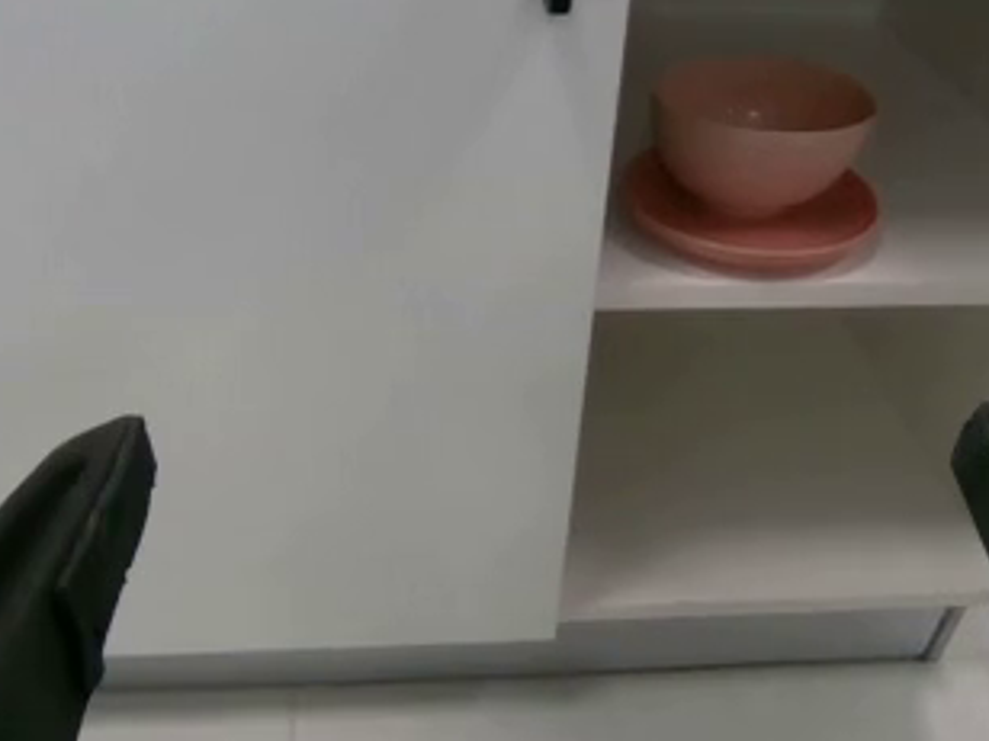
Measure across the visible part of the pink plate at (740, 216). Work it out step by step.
True size ≈ 15.7 cm
Edges: (627, 205), (874, 229)
Size in pixels = sqrt((874 - 627)^2 + (229 - 205)^2) = 248 px
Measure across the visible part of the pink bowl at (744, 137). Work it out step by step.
True size ≈ 12.8 cm
Edges: (656, 137), (865, 137)
Size in pixels = 865 - 656 = 209 px
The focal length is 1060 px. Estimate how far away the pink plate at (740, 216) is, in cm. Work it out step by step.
Depth = focal length * true size / size in pixels = 1060 * 15.7 / 248 = 67.1 cm
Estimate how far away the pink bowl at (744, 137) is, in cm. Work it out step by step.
Depth = focal length * true size / size in pixels = 1060 * 12.8 / 209 = 64.9 cm
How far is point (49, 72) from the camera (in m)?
0.517
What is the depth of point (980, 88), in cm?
86.1
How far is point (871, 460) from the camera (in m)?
0.950
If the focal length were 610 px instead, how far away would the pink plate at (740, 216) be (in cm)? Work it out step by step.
Depth = focal length * true size / size in pixels = 610 * 15.7 / 248 = 38.6 cm
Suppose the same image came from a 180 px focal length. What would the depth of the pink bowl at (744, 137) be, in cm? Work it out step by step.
Depth = focal length * true size / size in pixels = 180 * 12.8 / 209 = 11.0 cm
